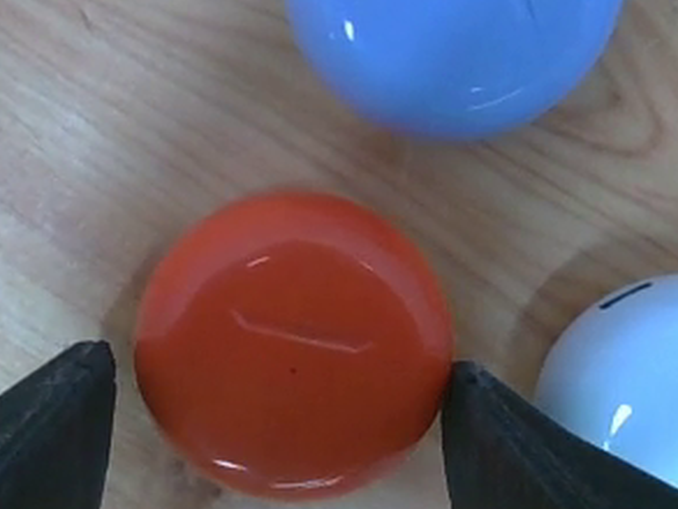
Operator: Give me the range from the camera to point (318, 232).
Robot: Roughly 5.1 inches from the viewpoint.
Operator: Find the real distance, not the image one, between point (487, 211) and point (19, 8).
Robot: approx 3.3 inches
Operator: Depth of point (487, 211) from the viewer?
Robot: It's about 6.0 inches away.
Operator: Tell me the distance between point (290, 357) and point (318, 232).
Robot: Around 0.7 inches.
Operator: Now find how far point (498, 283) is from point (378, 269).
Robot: ~1.3 inches
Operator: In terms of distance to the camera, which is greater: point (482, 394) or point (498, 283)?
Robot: Point (498, 283) is further.
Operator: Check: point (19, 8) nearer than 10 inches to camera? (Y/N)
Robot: Y
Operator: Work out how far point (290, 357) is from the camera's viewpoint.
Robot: The camera is 5.0 inches from point (290, 357).
